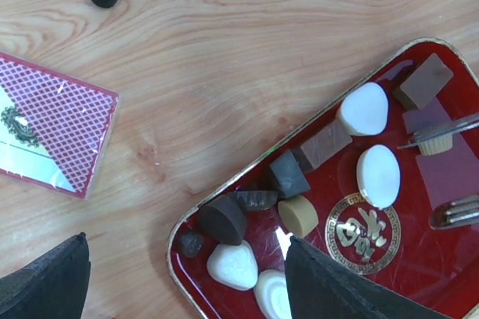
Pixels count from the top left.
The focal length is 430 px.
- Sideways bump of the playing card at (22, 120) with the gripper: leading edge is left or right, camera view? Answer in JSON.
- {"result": "left"}
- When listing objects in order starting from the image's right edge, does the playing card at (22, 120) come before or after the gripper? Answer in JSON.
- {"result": "after"}
